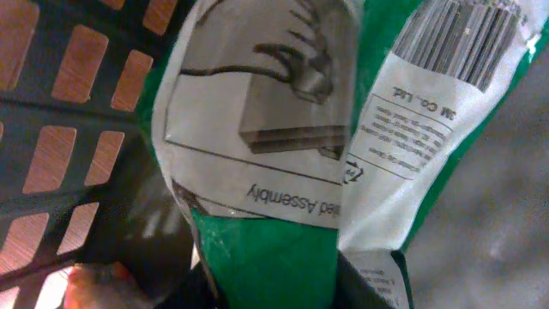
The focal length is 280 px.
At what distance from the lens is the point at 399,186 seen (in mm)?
107

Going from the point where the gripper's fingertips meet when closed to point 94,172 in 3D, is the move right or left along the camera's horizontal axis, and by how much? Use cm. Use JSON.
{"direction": "left", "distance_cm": 7.7}

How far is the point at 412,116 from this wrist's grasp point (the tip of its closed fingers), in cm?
6.9

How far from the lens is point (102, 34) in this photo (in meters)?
0.10

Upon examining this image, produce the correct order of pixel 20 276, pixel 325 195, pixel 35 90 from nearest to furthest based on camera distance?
1. pixel 325 195
2. pixel 35 90
3. pixel 20 276

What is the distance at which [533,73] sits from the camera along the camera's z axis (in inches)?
4.35

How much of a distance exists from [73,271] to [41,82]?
0.09 meters

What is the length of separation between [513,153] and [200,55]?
0.13 meters

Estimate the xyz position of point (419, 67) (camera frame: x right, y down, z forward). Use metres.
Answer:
(0.051, -0.031, 0.097)

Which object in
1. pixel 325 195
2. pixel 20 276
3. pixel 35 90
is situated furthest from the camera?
pixel 20 276

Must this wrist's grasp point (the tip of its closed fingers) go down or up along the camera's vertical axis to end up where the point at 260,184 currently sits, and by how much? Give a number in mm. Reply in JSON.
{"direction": "up", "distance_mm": 27}

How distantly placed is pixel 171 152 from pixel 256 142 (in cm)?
2.1

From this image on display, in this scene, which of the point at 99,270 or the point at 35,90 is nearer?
the point at 35,90

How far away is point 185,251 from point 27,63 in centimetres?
10.3

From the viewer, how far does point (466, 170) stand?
11.7 cm

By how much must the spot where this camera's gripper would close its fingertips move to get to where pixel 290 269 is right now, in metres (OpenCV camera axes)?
(0.004, -0.008, -0.032)

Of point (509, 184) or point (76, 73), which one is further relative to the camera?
point (509, 184)

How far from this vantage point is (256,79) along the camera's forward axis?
0.06 m

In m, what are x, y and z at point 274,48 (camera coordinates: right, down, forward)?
(0.000, -0.024, 0.062)

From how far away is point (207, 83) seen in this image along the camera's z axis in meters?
0.06

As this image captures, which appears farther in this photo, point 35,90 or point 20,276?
point 20,276

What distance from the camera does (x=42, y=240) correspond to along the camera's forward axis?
110mm

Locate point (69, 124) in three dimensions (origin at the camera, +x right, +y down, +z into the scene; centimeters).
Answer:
(-7.4, -1.1, 9.9)

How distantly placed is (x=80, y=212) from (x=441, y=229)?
0.517 ft

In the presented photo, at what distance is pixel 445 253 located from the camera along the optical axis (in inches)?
4.71

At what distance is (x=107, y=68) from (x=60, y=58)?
0.055ft

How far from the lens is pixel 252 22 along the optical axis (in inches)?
2.46
